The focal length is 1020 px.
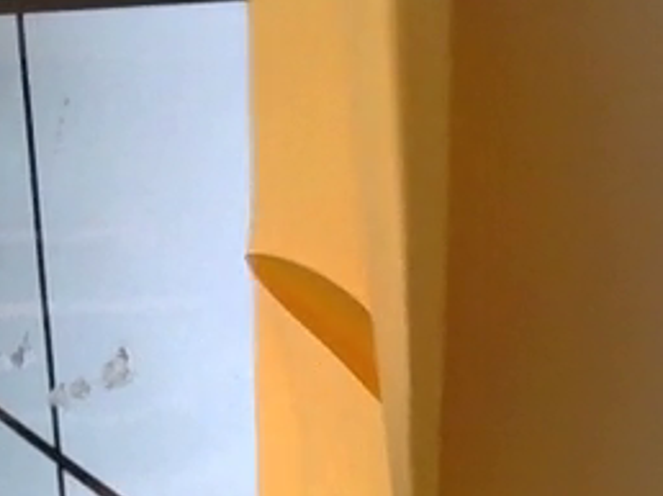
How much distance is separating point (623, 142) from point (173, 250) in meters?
0.10

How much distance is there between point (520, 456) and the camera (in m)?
0.12

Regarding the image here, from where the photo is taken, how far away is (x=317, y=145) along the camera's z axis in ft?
0.45

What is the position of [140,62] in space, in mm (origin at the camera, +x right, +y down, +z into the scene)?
(-32, -31, 178)

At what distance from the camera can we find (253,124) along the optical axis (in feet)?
0.49

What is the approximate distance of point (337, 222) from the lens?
137 mm

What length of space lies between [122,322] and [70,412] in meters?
0.04

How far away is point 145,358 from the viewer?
0.19 m

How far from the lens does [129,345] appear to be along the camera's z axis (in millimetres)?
196

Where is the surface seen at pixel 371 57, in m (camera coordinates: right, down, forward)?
(0.005, -0.023, 0.125)

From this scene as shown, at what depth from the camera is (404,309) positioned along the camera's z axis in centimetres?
12.2

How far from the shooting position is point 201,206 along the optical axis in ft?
0.55

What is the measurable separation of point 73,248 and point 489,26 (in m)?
0.12

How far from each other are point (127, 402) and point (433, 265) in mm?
99

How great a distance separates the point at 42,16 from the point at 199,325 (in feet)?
0.25

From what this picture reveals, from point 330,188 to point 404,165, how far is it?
0.78 inches

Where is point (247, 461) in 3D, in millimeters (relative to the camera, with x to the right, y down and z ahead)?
(-14, 35, 167)

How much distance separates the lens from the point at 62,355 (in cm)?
22.5
